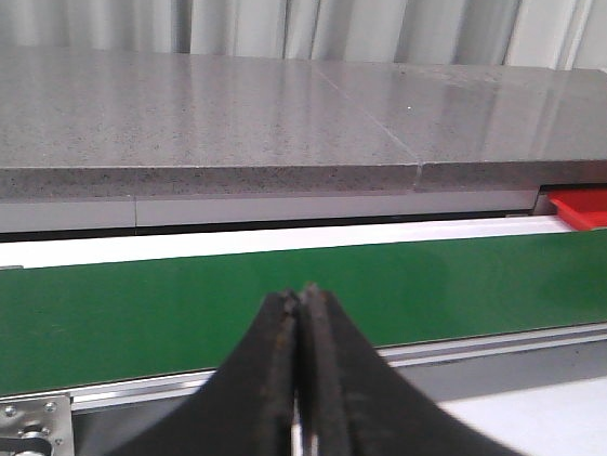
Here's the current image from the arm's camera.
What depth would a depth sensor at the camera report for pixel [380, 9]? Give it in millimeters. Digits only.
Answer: 1288
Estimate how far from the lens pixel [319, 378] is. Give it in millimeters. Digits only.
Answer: 87
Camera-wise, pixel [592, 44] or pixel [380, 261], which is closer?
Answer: pixel [380, 261]
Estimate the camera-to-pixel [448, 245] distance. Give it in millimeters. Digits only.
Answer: 575
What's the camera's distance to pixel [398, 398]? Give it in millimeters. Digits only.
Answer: 77
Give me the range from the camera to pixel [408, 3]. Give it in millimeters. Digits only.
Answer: 1313
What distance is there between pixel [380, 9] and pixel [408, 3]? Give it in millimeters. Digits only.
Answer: 81
